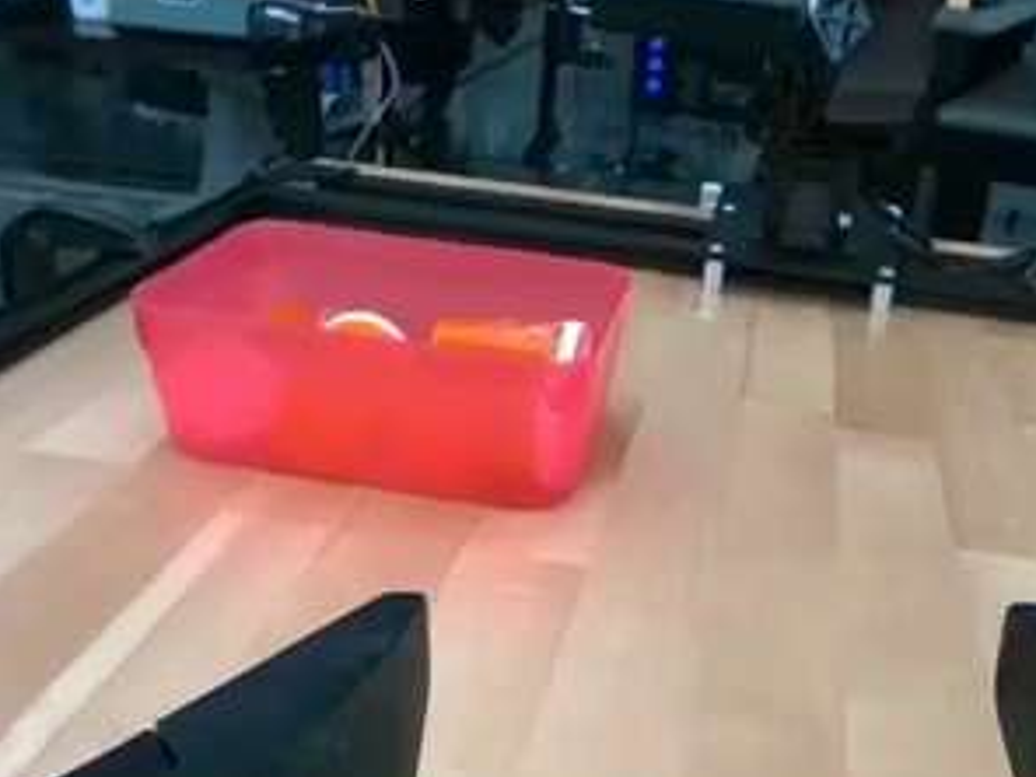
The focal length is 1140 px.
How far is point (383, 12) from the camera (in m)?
2.267
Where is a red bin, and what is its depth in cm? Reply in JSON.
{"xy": [383, 411], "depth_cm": 42.8}
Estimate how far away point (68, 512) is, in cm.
41.2
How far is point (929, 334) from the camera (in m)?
0.671
